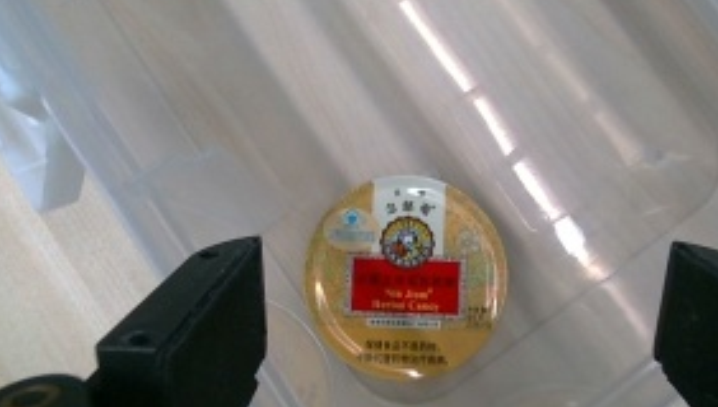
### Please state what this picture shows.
The picture shows a round, gold-coloured tin of herbal candy lying in a clear plastic container, with black gripper fingers at the edges of the view.

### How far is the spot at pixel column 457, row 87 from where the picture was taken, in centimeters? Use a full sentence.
The z-distance from the camera to the spot at pixel column 457, row 87 is 22.4 cm.

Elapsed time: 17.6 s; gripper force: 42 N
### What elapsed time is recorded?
17.6 s

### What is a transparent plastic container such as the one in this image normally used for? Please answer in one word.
Storage

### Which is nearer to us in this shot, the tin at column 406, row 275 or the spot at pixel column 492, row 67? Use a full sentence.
Out of the tin at column 406, row 275 and the spot at pixel column 492, row 67, closest to the camera is the tin at column 406, row 275.

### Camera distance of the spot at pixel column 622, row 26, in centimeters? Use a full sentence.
Relative to the camera, the spot at pixel column 622, row 26 sits at a depth of 22.6 cm.

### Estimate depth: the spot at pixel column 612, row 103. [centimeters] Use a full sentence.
Measured from the camera, the spot at pixel column 612, row 103 is 22.1 cm away.

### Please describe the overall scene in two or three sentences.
A clear plastic container rests on a light, wood-like surface, and bright reflections are visible on its plastic. Inside it lies a round gold tin with a red label and a circular emblem. Two black gripper fingers extend into the view from the lower left and the right.

